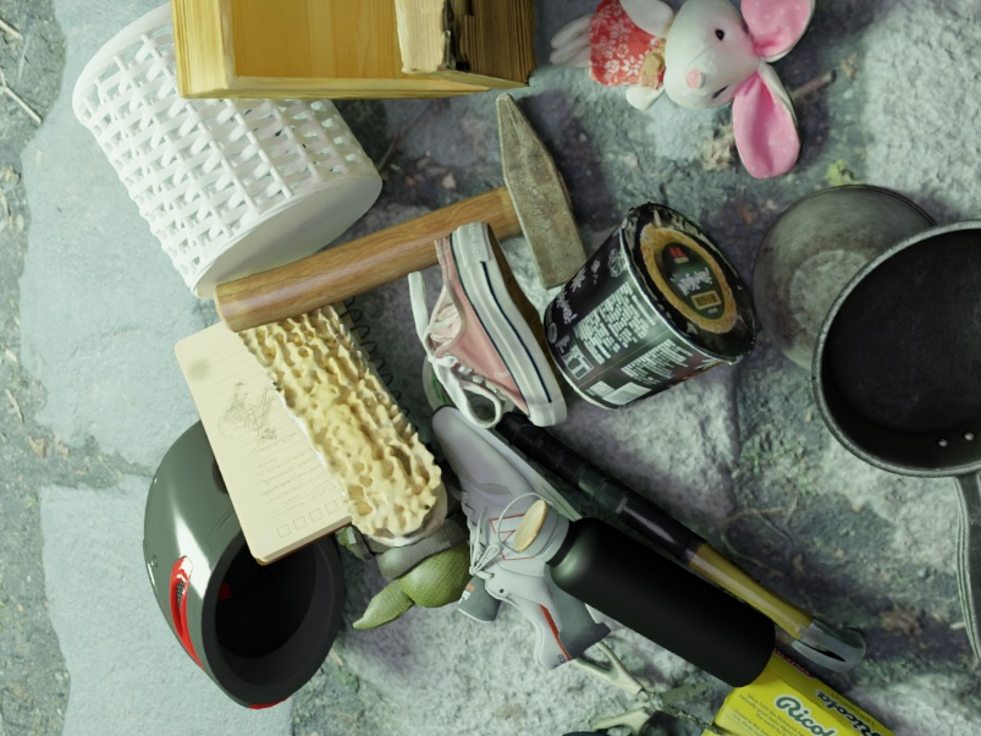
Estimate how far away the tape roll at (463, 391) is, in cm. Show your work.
Edge pixels: (425, 356), (517, 411)
Real size across the view ~ 9.3 cm
Apparent size = sqrt((517 - 425)**2 + (411 - 356)**2) = 107 px
Focal length ~ 1120 px
Distance from the camera = focal length * real size / apparent size = 1120 * 9.3 / 107 = 97.3 cm
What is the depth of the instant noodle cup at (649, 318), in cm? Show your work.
Edge pixels: (548, 349), (738, 272)
Real size across the view ~ 15.4 cm
Apparent size = sqrt((738 - 548)**2 + (349 - 272)**2) = 205 px
Distance from the camera = focal length * real size / apparent size = 1120 * 15.4 / 205 = 84.1 cm
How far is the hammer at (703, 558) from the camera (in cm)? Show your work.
Edge pixels: (495, 427), (860, 663)
Real size across the view ~ 34.2 cm
Apparent size = sqrt((860 - 495)**2 + (663 - 427)**2) = 435 px
Distance from the camera = focal length * real size / apparent size = 1120 * 34.2 / 435 = 88.1 cm
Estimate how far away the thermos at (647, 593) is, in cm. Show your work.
Edge pixels: (560, 543), (770, 661)
Real size across the view ~ 18.5 cm
Apparent size = sqrt((770 - 560)**2 + (661 - 543)**2) = 241 px
Distance from the camera = focal length * real size / apparent size = 1120 * 18.5 / 241 = 86.0 cm
